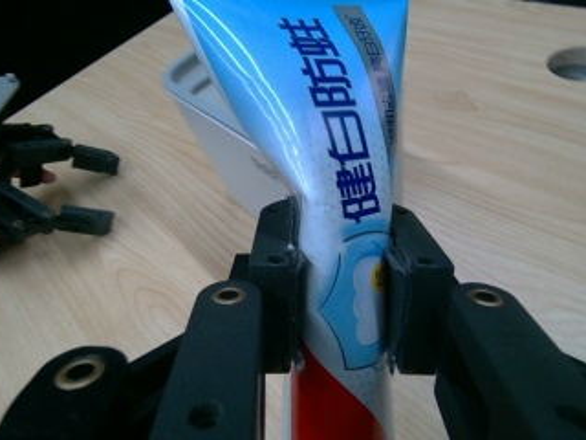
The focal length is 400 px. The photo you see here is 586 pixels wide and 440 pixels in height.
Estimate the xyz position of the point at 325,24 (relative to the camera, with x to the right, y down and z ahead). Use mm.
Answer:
(7, -43, 88)

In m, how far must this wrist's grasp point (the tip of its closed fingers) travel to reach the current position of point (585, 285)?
0.188

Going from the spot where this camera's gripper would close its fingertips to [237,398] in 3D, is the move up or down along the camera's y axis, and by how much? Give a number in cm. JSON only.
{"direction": "down", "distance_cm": 1.6}

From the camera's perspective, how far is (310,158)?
3.21 inches

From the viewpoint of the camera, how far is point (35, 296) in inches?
12.61

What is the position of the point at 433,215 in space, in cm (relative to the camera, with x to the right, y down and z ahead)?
(9.6, -0.3, 27.2)

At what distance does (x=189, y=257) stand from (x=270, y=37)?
24.1 cm

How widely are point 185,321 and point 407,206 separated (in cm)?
17.3

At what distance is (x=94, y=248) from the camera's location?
33.7cm

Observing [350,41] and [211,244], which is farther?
[211,244]

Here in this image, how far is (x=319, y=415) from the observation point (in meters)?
0.087

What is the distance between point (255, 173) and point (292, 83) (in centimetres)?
13.9

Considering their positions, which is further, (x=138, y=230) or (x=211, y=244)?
(x=138, y=230)

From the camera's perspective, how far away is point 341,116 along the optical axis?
8.4 cm

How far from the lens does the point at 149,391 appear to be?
0.218ft

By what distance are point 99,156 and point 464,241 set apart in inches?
12.65

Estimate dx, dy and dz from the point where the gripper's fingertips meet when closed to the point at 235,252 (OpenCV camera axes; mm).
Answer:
(-53, 17, 182)

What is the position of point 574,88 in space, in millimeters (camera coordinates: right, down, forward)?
(225, -105, 312)

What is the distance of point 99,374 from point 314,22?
0.079 meters

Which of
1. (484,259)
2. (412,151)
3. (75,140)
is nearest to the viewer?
(484,259)

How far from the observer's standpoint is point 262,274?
77mm

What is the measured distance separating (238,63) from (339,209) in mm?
37

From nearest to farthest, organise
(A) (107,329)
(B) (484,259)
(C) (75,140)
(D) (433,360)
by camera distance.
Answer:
(D) (433,360) < (B) (484,259) < (A) (107,329) < (C) (75,140)

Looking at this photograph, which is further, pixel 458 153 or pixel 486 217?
pixel 458 153

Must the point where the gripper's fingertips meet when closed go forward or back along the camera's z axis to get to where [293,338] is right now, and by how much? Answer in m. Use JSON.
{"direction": "back", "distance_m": 0.031}

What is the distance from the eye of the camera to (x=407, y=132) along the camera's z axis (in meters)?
0.327

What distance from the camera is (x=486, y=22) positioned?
39.7cm
